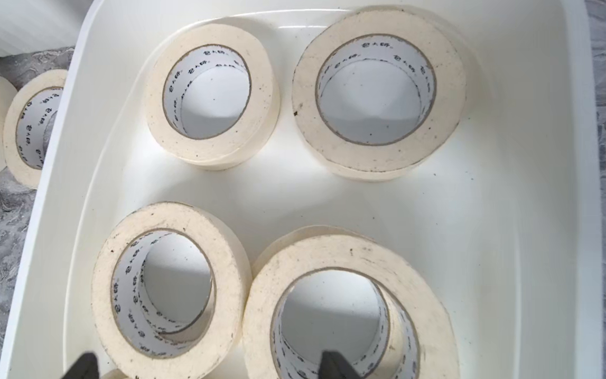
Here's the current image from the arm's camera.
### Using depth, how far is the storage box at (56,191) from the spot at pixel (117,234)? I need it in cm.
about 6.4 cm

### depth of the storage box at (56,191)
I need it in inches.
about 9.7 in

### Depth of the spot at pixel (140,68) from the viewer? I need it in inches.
about 12.6 in

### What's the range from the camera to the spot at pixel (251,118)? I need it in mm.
about 285 mm

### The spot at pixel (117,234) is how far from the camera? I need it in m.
about 0.242 m

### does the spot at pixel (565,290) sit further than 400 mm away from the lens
no

